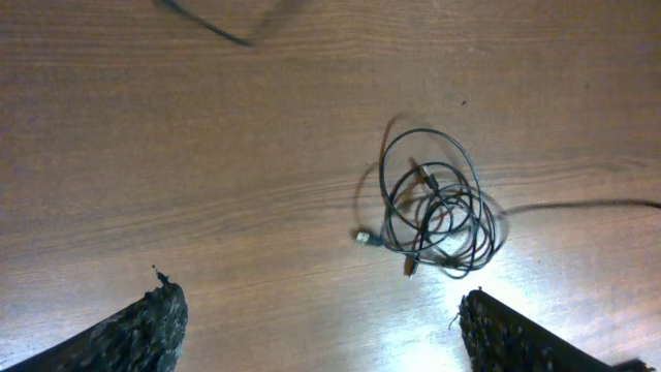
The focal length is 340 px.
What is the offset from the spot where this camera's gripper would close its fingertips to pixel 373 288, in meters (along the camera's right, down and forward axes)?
(0.051, 0.088, 0.303)

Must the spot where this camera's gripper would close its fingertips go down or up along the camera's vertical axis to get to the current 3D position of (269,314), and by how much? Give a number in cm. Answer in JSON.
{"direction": "down", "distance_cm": 10.8}

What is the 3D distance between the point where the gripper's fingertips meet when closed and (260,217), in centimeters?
26.8

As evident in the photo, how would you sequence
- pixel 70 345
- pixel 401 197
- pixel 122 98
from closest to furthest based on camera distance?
pixel 70 345, pixel 122 98, pixel 401 197

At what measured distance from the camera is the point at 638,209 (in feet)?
1.609

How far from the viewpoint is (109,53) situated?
299 millimetres

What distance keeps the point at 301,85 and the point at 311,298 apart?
23.3 centimetres

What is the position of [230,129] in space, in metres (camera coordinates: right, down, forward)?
(-0.100, -0.057, 0.333)

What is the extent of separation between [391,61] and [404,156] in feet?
0.346

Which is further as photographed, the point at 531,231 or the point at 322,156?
the point at 531,231

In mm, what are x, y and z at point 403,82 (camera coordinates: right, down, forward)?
(80, -116, 372)

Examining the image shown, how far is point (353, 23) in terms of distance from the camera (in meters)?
0.350

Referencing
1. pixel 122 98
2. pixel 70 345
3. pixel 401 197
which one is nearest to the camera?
pixel 70 345

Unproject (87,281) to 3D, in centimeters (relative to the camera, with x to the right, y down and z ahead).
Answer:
(-23.5, 9.1, 32.0)

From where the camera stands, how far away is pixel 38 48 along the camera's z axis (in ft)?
0.936

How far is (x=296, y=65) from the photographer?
341mm

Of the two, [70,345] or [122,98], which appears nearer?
[70,345]

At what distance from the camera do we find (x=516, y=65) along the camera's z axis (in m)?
0.406

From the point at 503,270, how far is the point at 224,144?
1.261 feet

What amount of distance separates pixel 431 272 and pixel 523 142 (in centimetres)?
20.2

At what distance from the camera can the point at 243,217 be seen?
0.348 meters

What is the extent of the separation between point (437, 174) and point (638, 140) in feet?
1.062

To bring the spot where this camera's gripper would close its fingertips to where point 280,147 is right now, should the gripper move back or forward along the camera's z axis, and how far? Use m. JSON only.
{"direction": "forward", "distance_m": 0.253}

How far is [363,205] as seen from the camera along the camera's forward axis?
1.247 ft

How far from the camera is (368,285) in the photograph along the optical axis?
15.59 inches

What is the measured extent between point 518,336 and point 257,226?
0.306m
